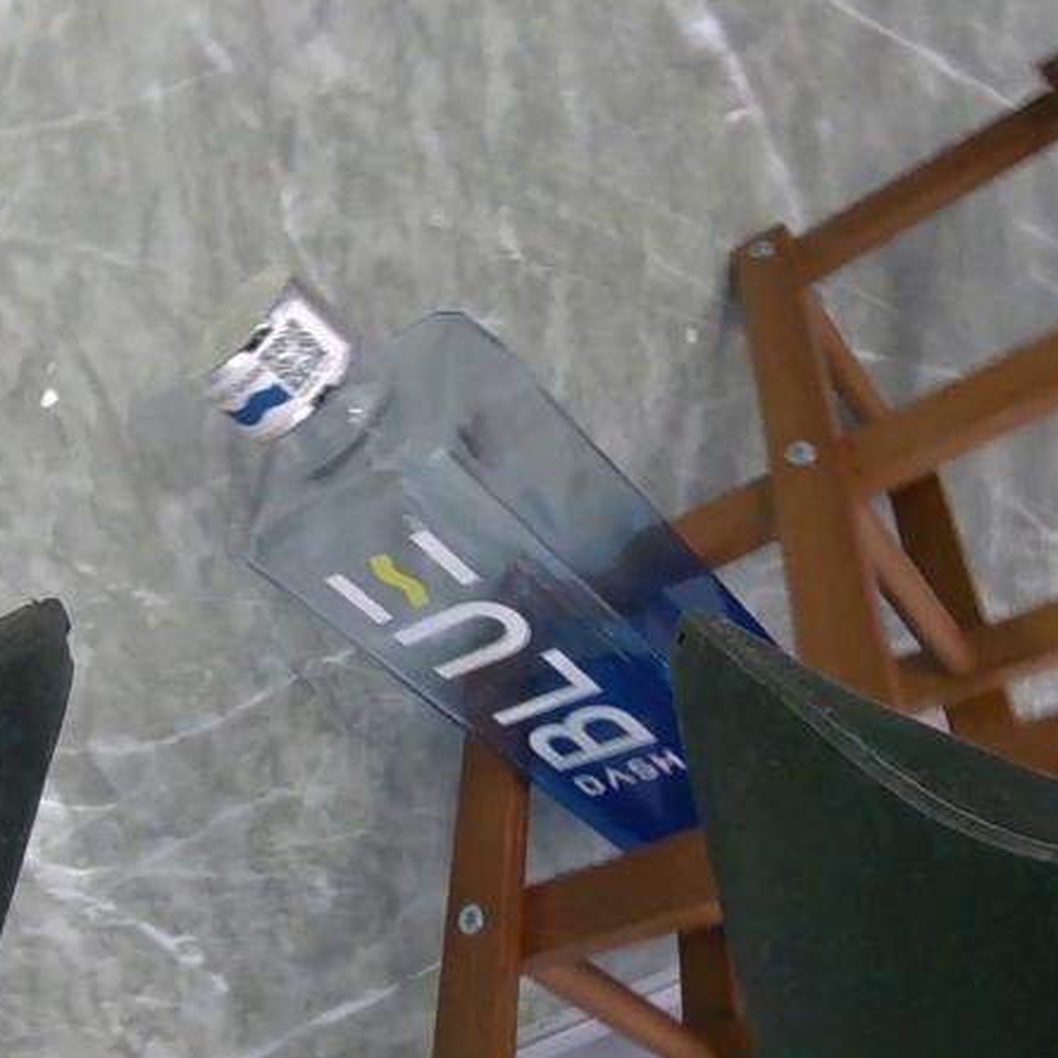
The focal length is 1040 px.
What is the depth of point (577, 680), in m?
0.248
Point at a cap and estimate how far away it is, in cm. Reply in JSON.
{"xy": [282, 372], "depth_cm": 20.9}
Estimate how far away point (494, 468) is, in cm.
21.9
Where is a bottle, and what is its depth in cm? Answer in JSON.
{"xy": [456, 527], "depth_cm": 21.6}
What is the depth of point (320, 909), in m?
0.346
